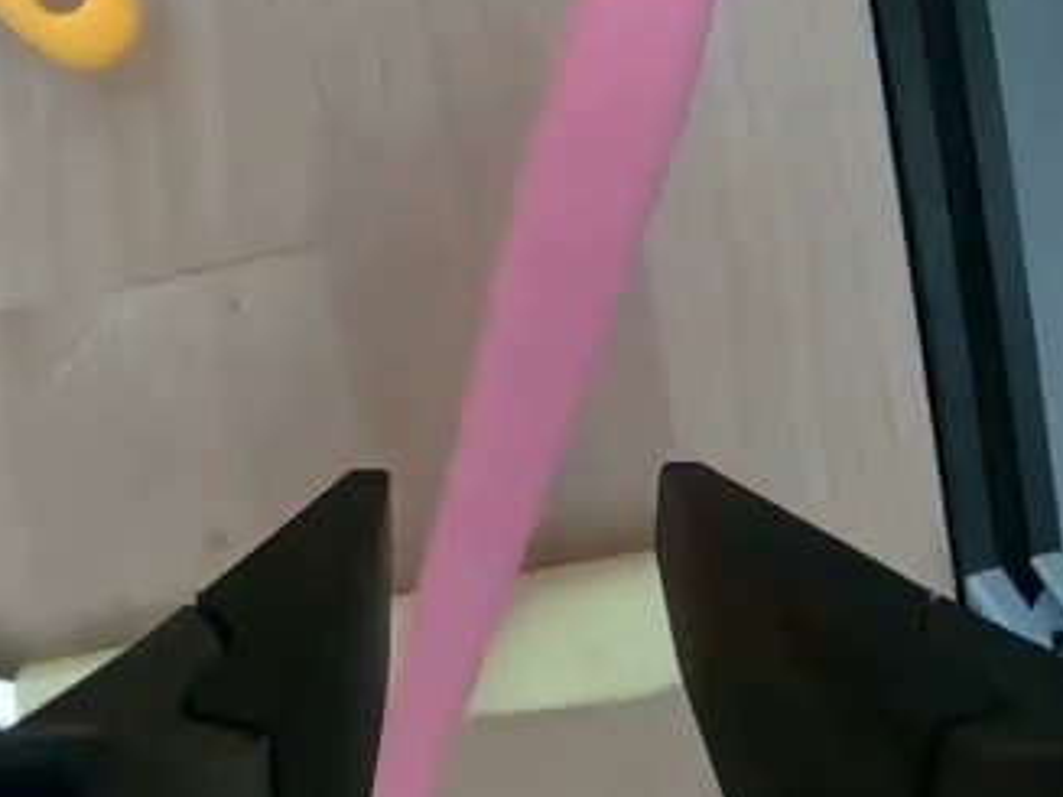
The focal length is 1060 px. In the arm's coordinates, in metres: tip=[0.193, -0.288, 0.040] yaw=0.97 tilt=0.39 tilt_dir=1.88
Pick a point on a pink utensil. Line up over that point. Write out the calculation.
Pink utensil: at (616, 108)
Spot straight below the gripper: (451, 461)
Offset right in the image ~ 0.017 m
Offset up in the image ~ 0.043 m
Image right, in the arm's axes = (cos(yaw), sin(yaw)) = (cos(0.97), sin(0.97)) = (0.565, 0.825)
Image up, in the arm's axes = (-sin(yaw), cos(yaw)) = (-0.825, 0.565)
Move = offset right * image right + offset up * image up = 0.017 * (0.565, 0.825) + 0.043 * (-0.825, 0.565) = (-0.026, 0.038) m
Goal = tip + move = (0.193, -0.288) + (-0.026, 0.038) = (0.167, -0.250) m
Distance to move = sqrt((-0.026)**2 + 0.038**2) = 0.046 m
Lined up to begin with (within 0.02 m)? 0.046 >= 0.02, so no
